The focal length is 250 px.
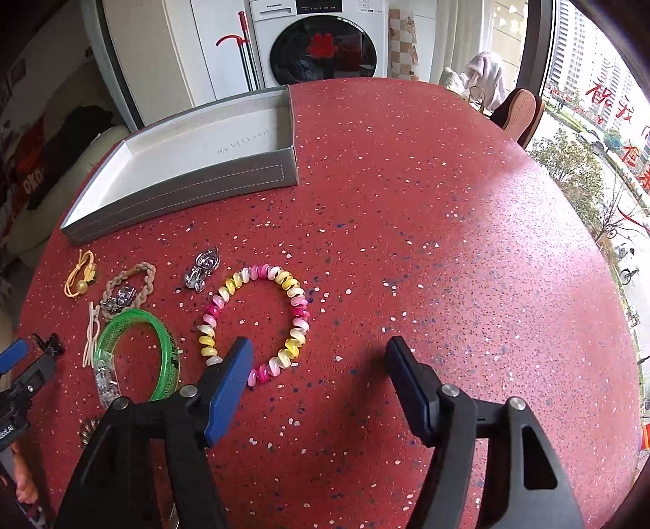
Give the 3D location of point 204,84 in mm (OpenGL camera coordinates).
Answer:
(-531, 899, -815)

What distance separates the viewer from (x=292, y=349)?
0.409 ft

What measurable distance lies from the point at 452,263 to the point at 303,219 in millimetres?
110

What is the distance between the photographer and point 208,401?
6.9 centimetres

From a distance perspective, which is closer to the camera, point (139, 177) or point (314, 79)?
point (139, 177)

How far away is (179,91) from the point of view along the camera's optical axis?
0.667 m

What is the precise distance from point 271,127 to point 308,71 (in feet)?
3.319

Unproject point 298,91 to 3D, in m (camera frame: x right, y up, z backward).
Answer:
(-0.034, 0.327, -0.349)

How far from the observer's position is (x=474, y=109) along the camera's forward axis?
29.9cm

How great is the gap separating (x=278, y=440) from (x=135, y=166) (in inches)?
15.35

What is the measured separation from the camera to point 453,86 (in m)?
0.518

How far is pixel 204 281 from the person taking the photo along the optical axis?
157 millimetres

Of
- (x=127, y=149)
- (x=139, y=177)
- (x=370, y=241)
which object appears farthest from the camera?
(x=127, y=149)

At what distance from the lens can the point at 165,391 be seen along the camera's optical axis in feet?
0.363

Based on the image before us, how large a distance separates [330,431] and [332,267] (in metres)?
0.096

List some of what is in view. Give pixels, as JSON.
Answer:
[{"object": "bead bracelet", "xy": [254, 318]}, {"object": "green bangle", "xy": [137, 353]}]

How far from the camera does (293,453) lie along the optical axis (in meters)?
0.102

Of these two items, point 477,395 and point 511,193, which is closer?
point 477,395
